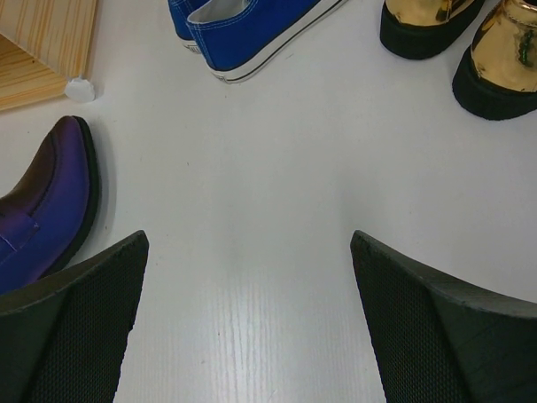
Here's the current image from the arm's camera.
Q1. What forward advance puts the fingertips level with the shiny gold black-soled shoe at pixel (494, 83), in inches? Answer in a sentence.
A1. In the gripper's forward direction, the gap from the tips to the shiny gold black-soled shoe at pixel (494, 83) measures 6.0in.

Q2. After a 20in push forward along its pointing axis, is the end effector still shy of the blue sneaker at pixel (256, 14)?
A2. no

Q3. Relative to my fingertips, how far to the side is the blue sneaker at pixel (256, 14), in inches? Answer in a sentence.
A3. To line the gripper up with the blue sneaker at pixel (256, 14), it needs to move 0.3in right.

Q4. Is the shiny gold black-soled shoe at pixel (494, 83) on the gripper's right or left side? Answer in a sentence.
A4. Measured against the claw, the shiny gold black-soled shoe at pixel (494, 83) lies right.

